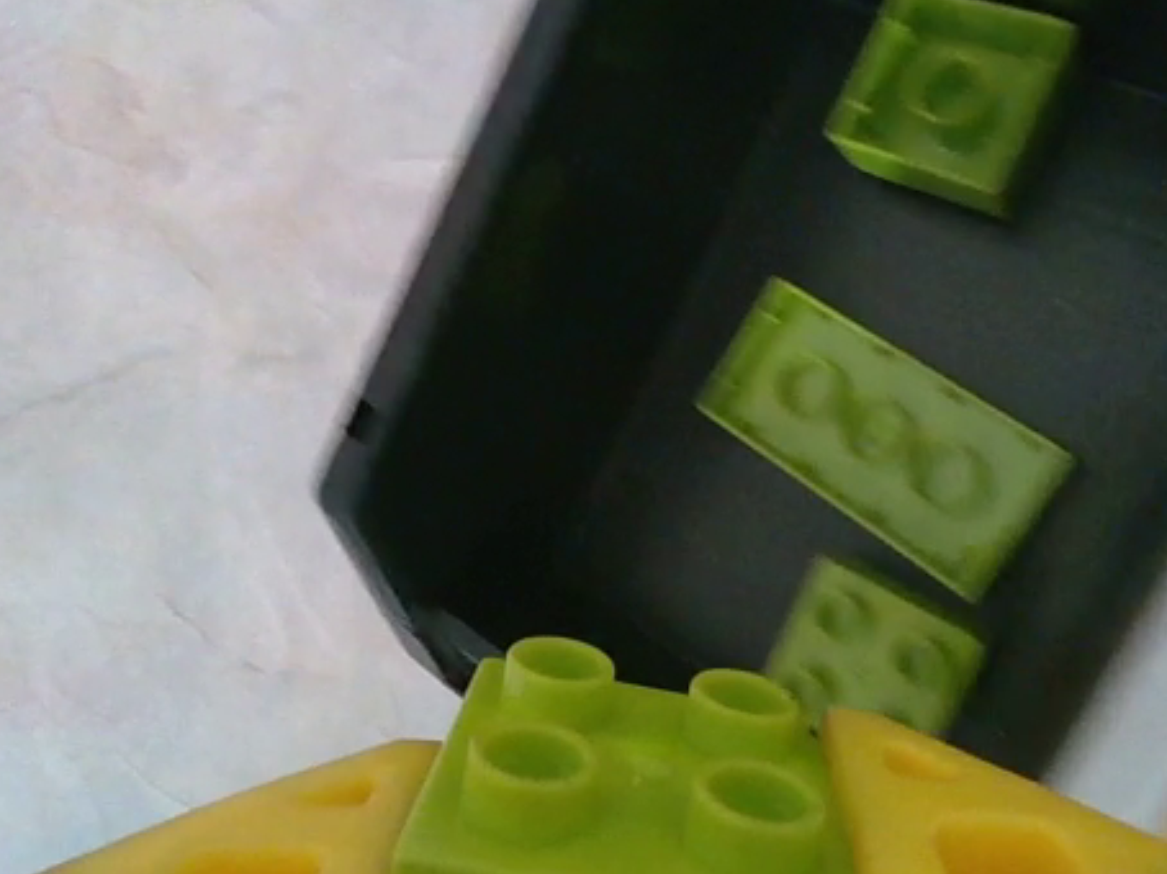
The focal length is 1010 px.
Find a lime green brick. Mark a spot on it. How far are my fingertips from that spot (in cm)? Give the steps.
Where the fingertips would meet: at (610, 785), depth ~ 9.3 cm
Lime green brick: at (859, 646), depth ~ 18.4 cm
Forward = object depth - fingertip depth = 18.4 - 9.3 = 9.1 cm
Right of the fingertips ~ 4.7 cm
Down from the fingertips ~ 0.9 cm
Distance = sqrt(forward**2 + right**2 + down**2) = sqrt(9.1**2 + 4.7**2 + 0.9**2) = 10.3 cm
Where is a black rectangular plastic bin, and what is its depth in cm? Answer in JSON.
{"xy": [530, 479], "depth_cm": 21.3}
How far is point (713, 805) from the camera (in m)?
0.07
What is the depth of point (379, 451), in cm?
17.3
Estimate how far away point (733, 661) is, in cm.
21.7
